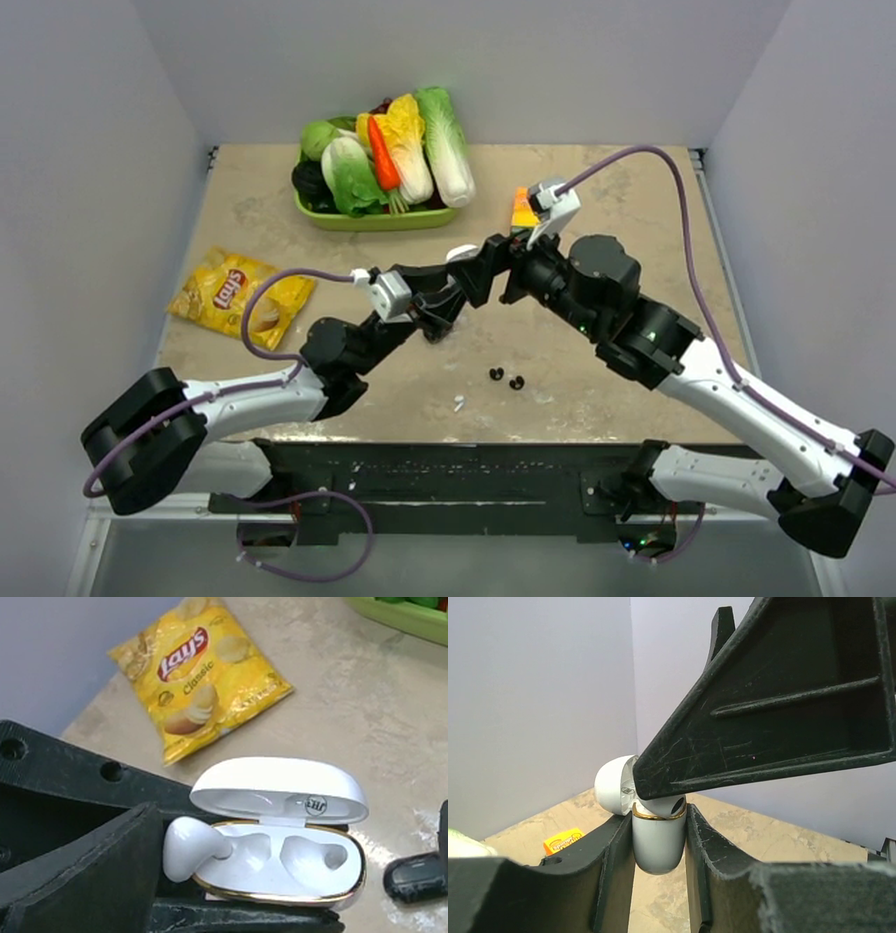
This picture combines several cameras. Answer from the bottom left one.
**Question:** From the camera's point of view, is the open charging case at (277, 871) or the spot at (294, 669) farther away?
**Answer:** The spot at (294, 669).

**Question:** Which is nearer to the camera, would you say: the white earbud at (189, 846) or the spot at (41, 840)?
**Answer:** The white earbud at (189, 846).

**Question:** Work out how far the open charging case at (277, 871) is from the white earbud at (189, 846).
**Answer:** 2.7 cm.

